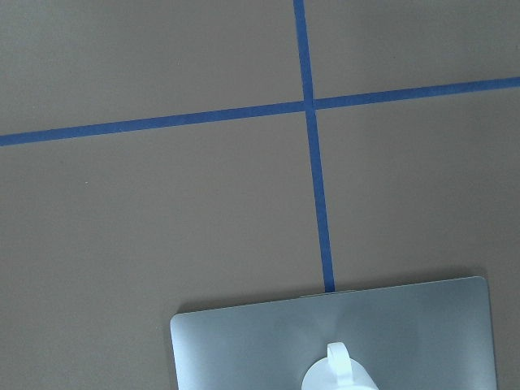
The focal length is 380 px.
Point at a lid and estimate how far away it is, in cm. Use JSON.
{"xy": [244, 345], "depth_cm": 36.2}
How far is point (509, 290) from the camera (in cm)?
37.2
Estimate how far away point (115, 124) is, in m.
0.36
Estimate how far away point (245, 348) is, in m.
0.36
